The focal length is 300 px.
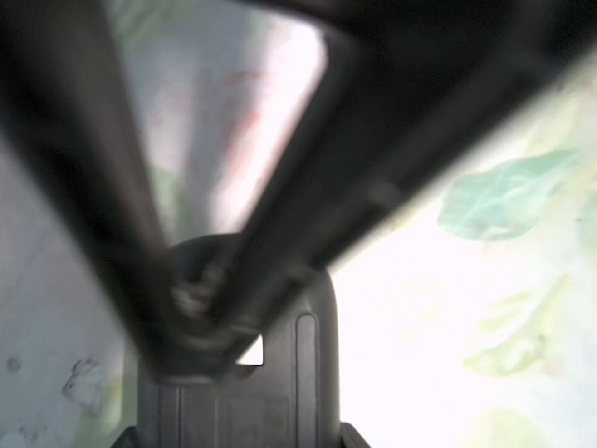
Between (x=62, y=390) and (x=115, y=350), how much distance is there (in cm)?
2.0

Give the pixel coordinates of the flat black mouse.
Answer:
(237, 418)

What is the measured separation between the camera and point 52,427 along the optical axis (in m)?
0.078

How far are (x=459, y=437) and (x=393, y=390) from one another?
2.4cm

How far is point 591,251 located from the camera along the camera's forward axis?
0.117 m

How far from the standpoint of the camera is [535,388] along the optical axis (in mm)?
108

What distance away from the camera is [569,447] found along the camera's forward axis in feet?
0.353

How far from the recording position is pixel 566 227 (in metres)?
0.117

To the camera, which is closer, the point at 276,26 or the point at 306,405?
the point at 306,405

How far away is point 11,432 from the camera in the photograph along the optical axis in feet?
0.245

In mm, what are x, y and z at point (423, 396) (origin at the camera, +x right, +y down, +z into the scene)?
(38, 52, 102)

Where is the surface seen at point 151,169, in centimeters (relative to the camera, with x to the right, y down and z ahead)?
(-4.8, -1.7, 9.4)

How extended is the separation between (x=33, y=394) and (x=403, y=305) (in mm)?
121

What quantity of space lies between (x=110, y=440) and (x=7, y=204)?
78 millimetres

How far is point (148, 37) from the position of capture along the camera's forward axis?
0.099 m

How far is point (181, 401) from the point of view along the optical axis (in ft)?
0.221

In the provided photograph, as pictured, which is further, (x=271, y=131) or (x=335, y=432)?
(x=271, y=131)
